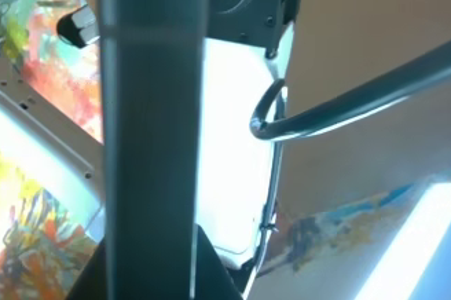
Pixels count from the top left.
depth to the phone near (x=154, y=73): 0.050 m
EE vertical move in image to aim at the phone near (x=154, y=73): up
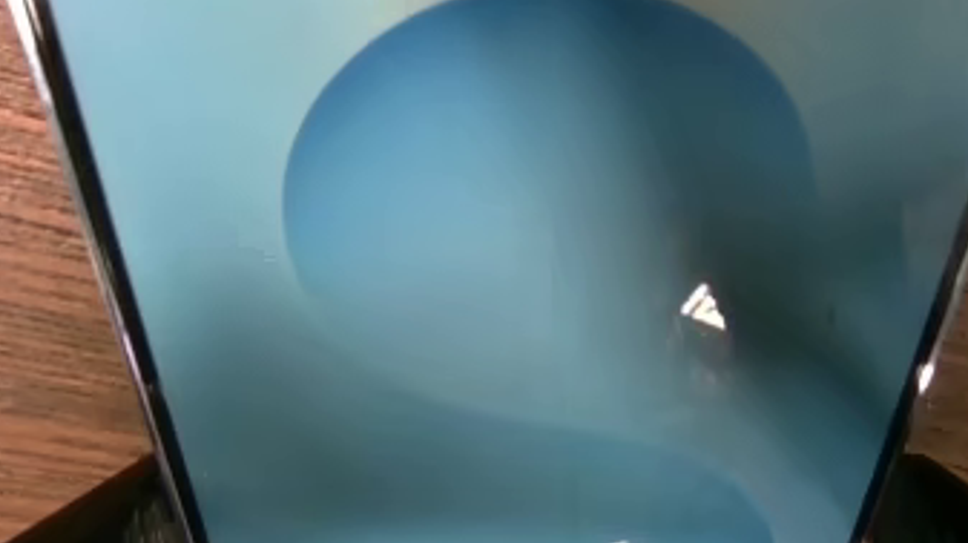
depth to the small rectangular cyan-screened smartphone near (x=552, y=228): 0.079 m
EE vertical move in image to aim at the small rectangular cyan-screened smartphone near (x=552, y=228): up
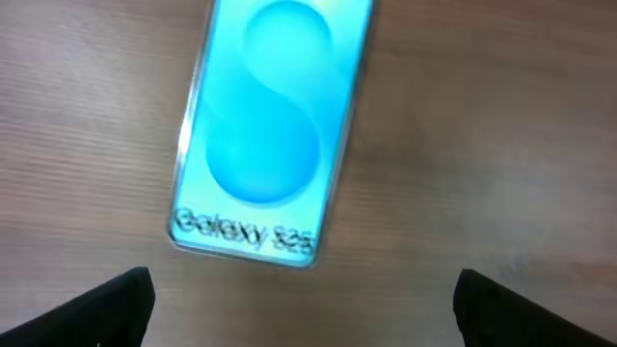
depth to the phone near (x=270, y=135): 0.145 m
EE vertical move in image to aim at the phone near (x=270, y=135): up
